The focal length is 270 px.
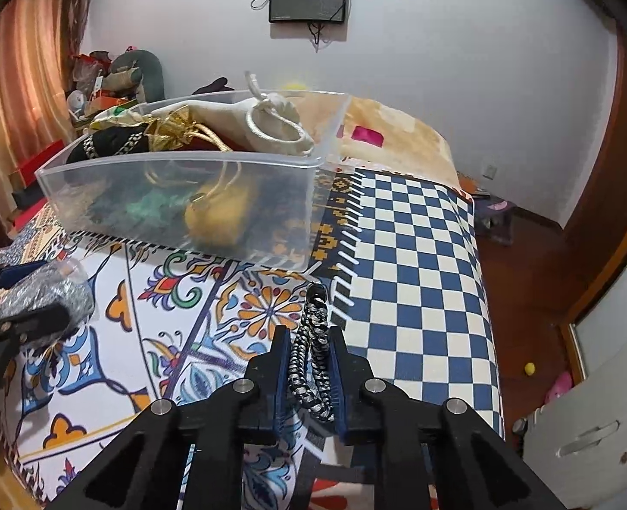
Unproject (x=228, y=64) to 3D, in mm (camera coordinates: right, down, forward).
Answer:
(-493, -1149, 1236)

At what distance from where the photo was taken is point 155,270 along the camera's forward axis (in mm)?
154

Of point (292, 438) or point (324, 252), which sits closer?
point (292, 438)

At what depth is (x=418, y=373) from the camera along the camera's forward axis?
11.5cm

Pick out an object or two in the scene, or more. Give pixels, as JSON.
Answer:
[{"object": "dark screen", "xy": [307, 1]}]

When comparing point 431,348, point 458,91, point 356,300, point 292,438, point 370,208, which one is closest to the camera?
point 292,438

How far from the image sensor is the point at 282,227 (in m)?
0.132

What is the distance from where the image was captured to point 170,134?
0.473 ft

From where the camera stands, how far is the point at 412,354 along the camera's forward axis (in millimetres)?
122

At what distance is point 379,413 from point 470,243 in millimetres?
191

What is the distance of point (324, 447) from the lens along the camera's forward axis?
3.59 inches

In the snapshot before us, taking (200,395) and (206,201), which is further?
(206,201)

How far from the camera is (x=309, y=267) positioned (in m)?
0.161

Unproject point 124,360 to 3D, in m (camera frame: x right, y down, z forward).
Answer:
(-0.101, 0.055, 0.108)

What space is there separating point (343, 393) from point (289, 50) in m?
1.617

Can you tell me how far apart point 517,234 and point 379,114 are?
1336 millimetres

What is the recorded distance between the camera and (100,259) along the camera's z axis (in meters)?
0.159

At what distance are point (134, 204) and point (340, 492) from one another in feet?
0.629
